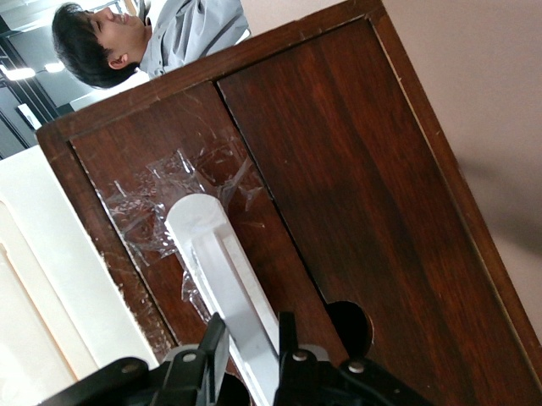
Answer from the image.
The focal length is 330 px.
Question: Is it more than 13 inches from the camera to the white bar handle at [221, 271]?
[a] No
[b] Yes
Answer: [a]

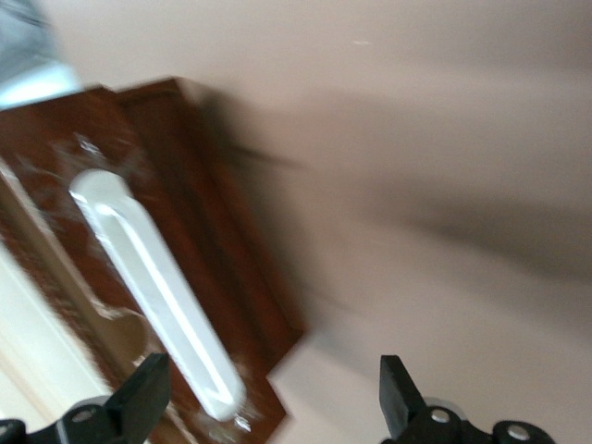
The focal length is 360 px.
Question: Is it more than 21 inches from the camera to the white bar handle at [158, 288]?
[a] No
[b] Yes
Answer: [a]

